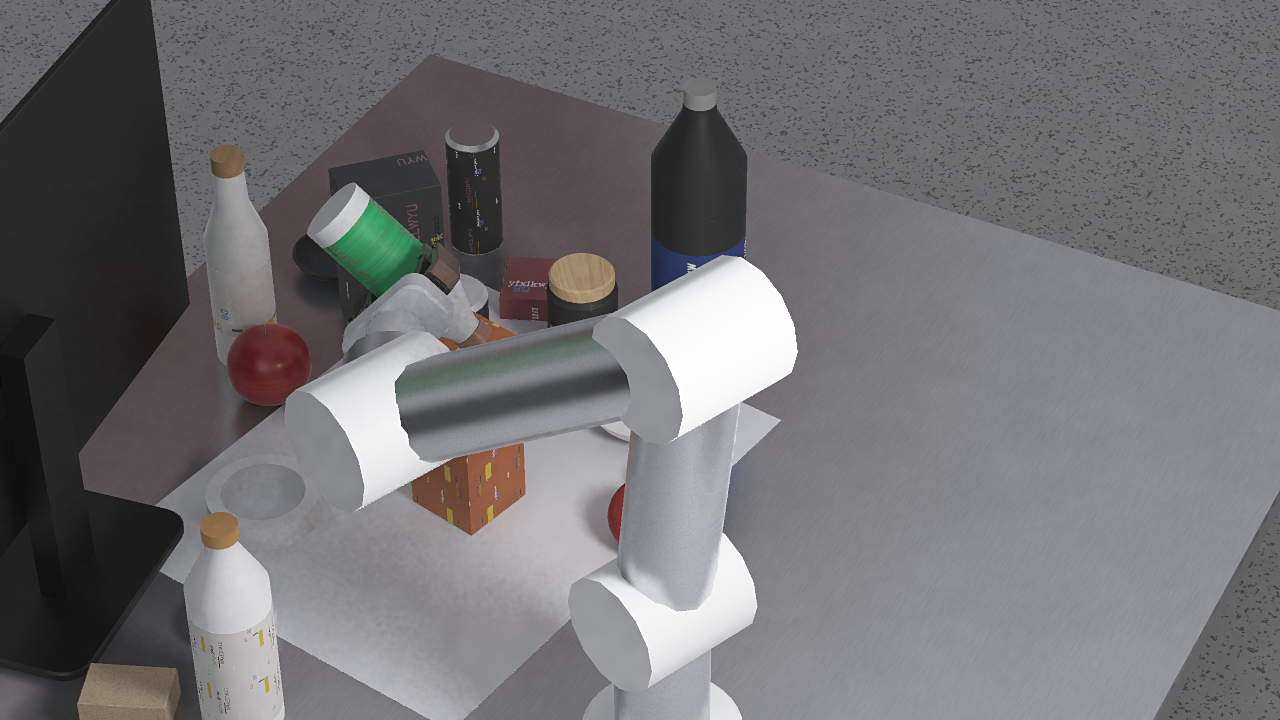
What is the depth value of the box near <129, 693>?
2.38 m
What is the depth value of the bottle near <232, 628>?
2.30 m
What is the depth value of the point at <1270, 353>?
2.77 m
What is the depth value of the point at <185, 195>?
4.31 m
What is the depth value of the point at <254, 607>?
2.30 m
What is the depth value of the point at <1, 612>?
2.49 m
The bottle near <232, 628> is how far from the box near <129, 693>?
0.14 m
